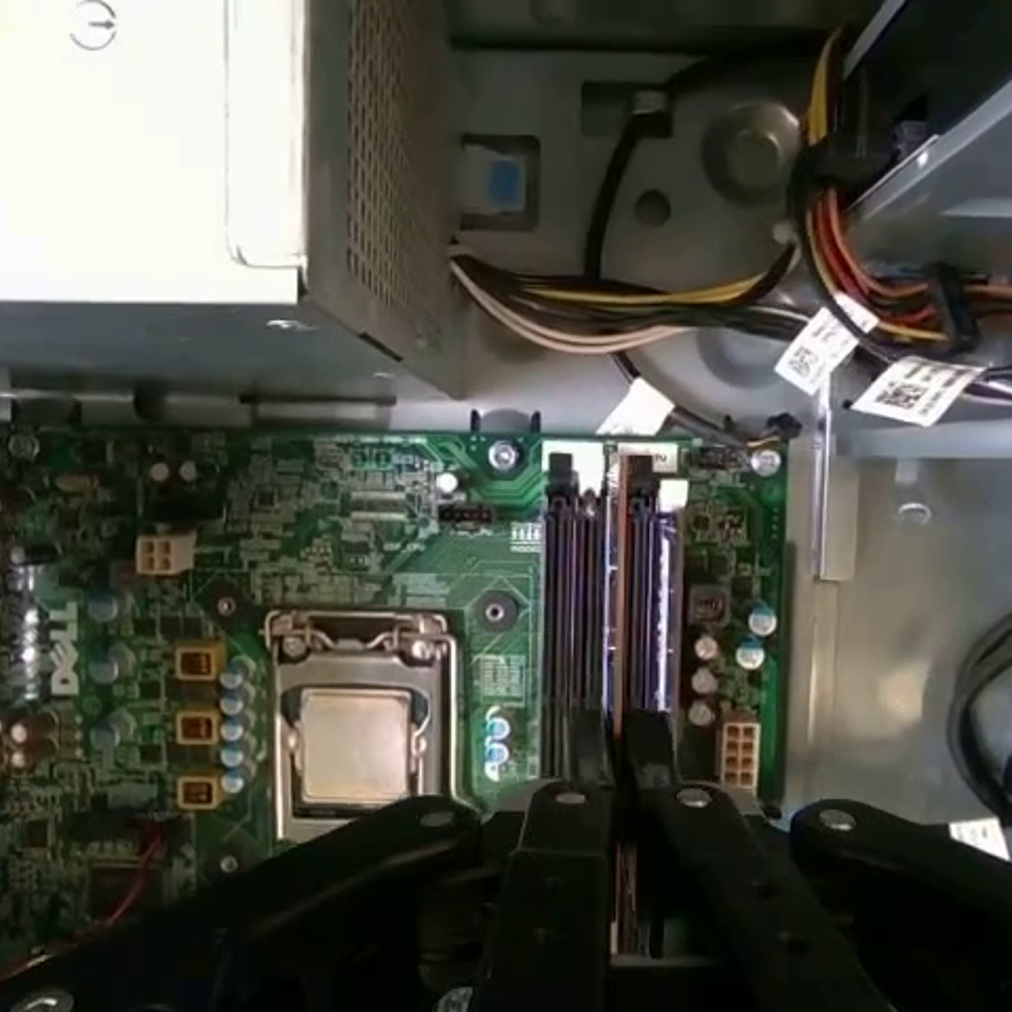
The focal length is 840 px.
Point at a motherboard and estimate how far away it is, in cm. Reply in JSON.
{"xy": [186, 652], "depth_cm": 22.6}
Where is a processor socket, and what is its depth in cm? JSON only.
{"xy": [365, 679], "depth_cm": 22.9}
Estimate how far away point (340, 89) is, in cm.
9.8
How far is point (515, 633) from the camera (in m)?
0.23
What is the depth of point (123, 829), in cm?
23.6
